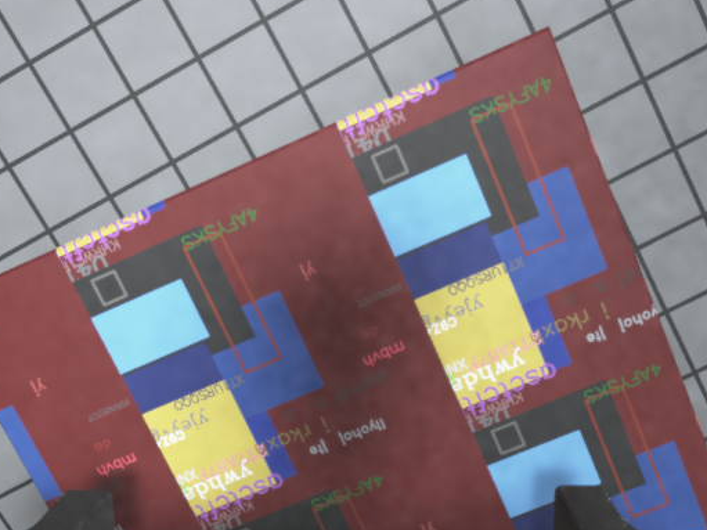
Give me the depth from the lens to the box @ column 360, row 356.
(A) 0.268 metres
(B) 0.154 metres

B

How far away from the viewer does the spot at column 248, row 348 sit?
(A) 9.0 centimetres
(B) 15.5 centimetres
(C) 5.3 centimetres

B

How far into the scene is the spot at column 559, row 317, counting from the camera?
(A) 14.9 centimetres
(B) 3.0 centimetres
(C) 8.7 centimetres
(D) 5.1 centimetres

A

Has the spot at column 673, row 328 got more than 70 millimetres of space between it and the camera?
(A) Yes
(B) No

A

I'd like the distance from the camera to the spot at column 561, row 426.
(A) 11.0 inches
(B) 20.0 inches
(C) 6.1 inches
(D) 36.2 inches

C

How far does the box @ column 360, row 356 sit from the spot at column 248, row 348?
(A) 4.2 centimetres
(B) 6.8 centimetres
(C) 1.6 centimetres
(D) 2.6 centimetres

D

